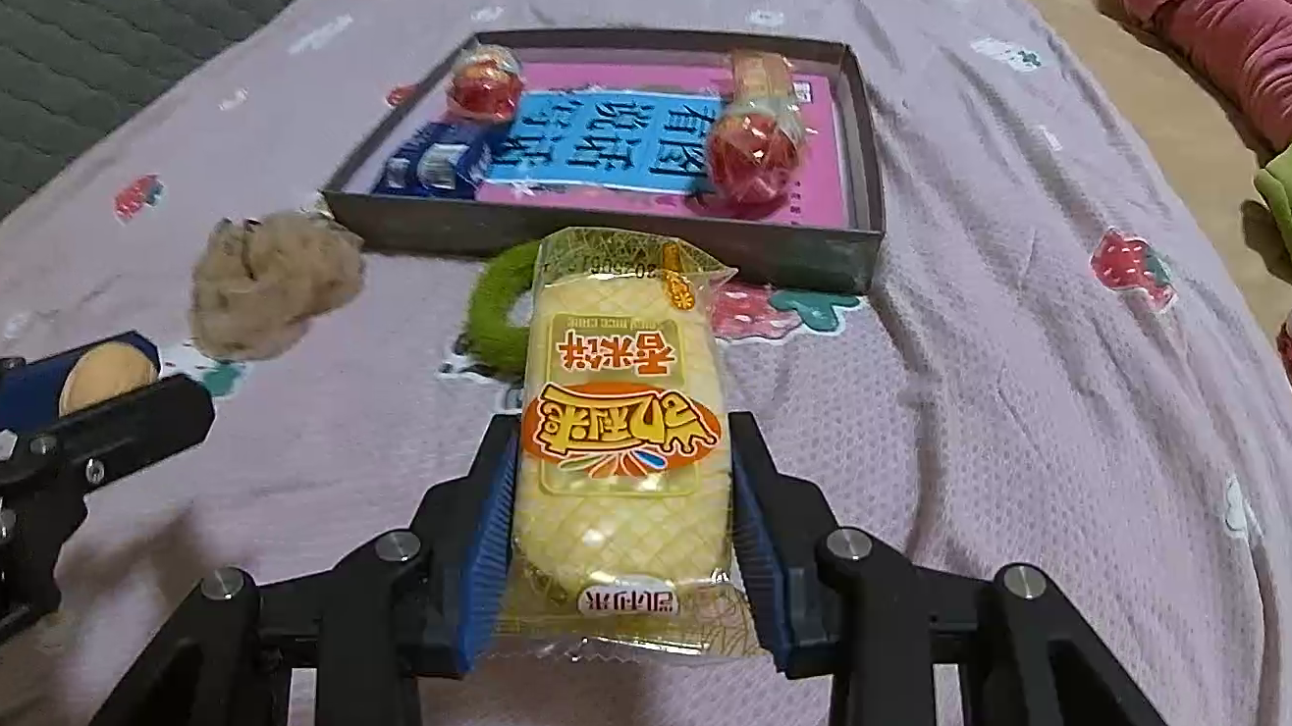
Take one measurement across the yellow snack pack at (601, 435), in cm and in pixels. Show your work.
Actual size: about 3.7 cm
Edge pixels: (522, 428), (729, 448)
Apparent size = sqrt((729 - 522)^2 + (448 - 428)^2) = 208 px
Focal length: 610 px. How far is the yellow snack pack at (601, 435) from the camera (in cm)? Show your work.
Distance from the camera = focal length * actual size / apparent size = 610 * 3.7 / 208 = 10.9 cm
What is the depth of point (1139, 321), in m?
0.219
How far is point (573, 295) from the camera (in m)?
0.129
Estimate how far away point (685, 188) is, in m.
0.332
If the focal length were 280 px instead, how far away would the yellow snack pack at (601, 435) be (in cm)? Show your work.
Distance from the camera = focal length * actual size / apparent size = 280 * 3.7 / 208 = 5.0 cm
